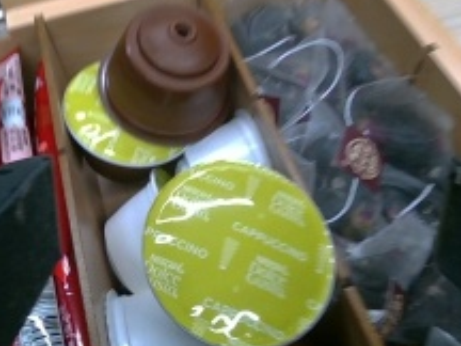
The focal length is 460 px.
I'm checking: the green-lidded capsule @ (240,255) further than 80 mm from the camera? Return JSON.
{"value": true}
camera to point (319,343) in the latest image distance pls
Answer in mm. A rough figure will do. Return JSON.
{"value_mm": 149}
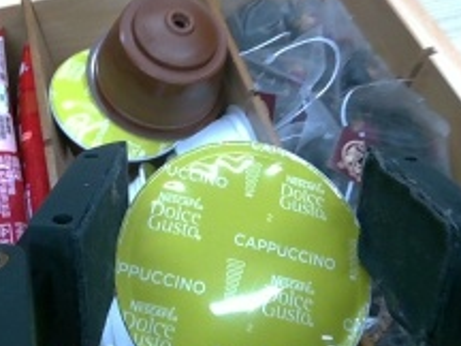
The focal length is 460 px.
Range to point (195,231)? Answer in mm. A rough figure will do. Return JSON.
{"value_mm": 85}
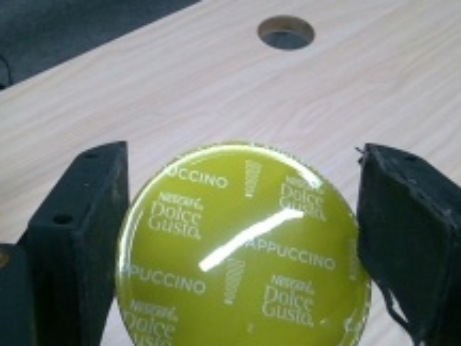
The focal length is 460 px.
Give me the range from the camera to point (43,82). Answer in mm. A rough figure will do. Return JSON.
{"value_mm": 360}
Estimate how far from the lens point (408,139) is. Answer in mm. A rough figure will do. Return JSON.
{"value_mm": 334}
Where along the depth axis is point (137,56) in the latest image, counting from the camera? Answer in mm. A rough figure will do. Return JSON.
{"value_mm": 382}
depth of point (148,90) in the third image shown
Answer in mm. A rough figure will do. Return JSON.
{"value_mm": 357}
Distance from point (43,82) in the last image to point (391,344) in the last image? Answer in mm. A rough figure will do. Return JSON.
{"value_mm": 305}
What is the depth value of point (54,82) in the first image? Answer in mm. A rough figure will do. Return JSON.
{"value_mm": 172}
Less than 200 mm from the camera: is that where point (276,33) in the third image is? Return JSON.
{"value": false}
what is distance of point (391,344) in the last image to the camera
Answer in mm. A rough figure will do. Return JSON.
{"value_mm": 248}
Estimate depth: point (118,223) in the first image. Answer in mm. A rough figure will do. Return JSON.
{"value_mm": 172}
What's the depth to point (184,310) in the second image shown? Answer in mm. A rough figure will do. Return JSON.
{"value_mm": 81}
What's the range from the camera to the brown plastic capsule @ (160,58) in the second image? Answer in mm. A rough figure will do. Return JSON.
{"value_mm": 146}
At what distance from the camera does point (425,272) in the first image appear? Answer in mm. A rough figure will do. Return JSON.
{"value_mm": 155}
